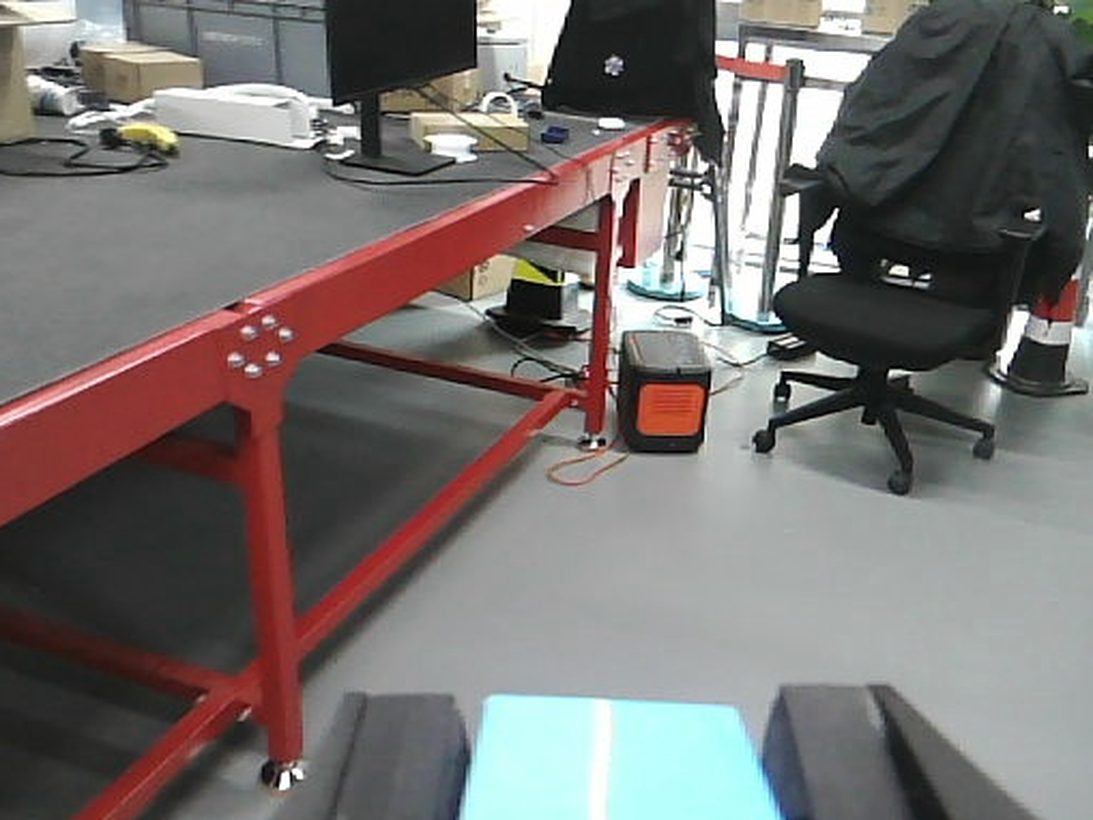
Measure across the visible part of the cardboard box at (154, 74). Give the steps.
True size ≈ 21.4 cm
Edges: (103, 79), (201, 70)
Size in the image = √((201 − 103)² + (79 − 70)²) = 98 px
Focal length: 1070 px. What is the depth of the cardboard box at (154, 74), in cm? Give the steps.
Depth = focal length × true size / size in the image = 1070 × 21.4 / 98 = 233.7 cm
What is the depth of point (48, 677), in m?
1.821
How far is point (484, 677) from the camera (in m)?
1.913
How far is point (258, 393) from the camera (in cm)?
130.8
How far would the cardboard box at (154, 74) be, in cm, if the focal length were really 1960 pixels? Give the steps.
Depth = focal length × true size / size in the image = 1960 × 21.4 / 98 = 428.0 cm
